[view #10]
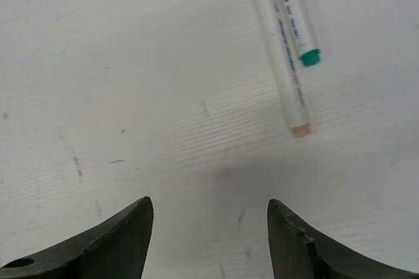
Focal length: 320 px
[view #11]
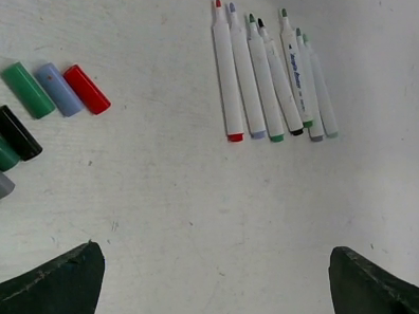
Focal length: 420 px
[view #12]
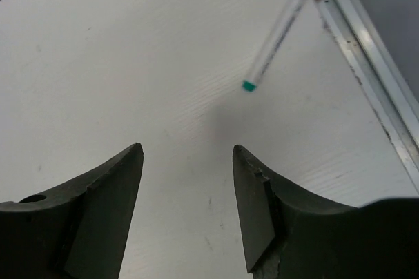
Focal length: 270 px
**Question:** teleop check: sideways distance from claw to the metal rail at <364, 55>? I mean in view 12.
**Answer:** 0.146 m to the right

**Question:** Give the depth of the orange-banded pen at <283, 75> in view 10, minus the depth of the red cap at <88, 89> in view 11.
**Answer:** -0.050 m

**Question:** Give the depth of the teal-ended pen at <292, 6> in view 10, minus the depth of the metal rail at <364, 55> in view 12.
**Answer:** -0.034 m

